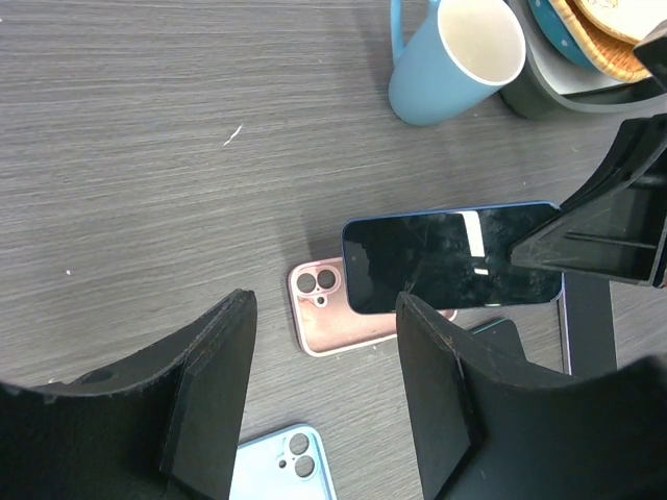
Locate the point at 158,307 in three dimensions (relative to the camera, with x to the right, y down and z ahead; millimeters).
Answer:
(-128, 40, 296)

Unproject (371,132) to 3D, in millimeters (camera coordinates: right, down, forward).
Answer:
(35, -112, 382)

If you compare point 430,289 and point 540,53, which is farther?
point 540,53

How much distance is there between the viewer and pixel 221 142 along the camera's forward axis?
33.1 cm

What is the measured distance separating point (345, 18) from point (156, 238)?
272 millimetres

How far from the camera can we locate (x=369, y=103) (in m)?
0.386

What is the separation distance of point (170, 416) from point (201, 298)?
0.248 m

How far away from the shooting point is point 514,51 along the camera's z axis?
324 millimetres

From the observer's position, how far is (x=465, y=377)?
0.254 ft

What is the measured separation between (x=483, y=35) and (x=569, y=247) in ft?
0.636

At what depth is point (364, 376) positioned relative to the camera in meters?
0.344

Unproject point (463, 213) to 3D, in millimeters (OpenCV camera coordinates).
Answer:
(85, -26, 271)

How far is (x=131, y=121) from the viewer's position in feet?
1.012

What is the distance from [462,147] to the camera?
1.372 ft

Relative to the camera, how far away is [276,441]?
30.5 cm

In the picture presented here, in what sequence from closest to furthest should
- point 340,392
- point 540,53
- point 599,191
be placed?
point 599,191 < point 340,392 < point 540,53

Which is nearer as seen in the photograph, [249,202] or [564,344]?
[249,202]

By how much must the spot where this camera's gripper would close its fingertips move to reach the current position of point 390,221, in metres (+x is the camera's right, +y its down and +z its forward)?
(0.041, -0.039, 0.129)

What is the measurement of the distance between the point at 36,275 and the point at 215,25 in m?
0.241

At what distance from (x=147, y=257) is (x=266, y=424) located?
0.154m

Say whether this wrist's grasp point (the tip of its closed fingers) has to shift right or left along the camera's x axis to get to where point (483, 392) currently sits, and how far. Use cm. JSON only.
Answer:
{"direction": "right", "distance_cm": 2.8}

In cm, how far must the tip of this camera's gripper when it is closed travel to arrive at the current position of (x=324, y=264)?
19.2

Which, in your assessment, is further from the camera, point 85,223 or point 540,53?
point 540,53

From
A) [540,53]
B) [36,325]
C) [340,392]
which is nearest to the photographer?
[36,325]

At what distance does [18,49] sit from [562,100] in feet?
1.494

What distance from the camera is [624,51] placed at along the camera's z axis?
0.415 meters

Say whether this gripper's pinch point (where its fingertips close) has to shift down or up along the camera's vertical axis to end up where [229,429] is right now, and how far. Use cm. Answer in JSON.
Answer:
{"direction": "down", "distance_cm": 3.0}
